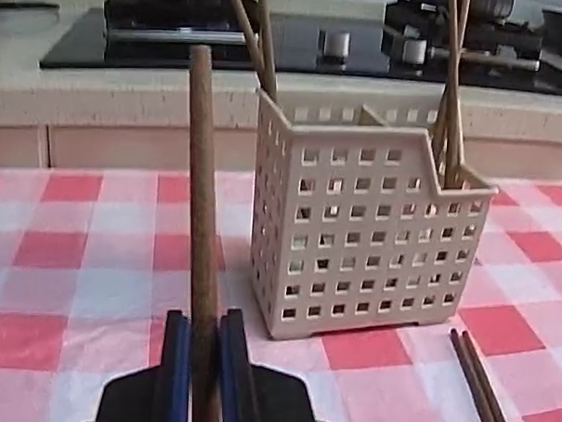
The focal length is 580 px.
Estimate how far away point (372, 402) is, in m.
0.316
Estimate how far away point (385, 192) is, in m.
0.326
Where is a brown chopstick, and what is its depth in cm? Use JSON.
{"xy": [483, 392], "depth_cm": 31.4}
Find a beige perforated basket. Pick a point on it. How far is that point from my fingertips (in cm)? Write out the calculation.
Where the fingertips would meet: at (204, 338), depth ≈ 13.1 cm
Beige perforated basket: at (359, 237), depth ≈ 34.0 cm
Forward = object depth - fingertip depth = 34.0 - 13.1 = 20.9 cm
Right of the fingertips ≈ 9.3 cm
Down from the fingertips ≈ -0.5 cm
Total distance = sqrt(forward^2 + right^2 + down^2) = sqrt(20.9^2 + 9.3^2 + (-0.5)^2) = 22.9 cm
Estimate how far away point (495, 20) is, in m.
0.790
